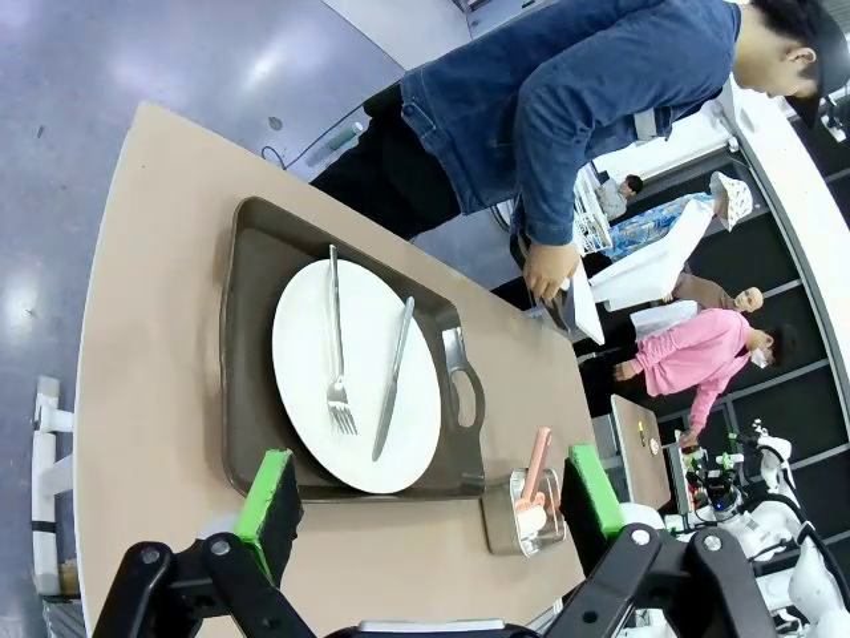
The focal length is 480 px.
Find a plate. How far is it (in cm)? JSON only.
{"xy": [363, 358], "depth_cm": 52.1}
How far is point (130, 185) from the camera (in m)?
0.353
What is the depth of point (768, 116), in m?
3.560
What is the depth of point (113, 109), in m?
1.325
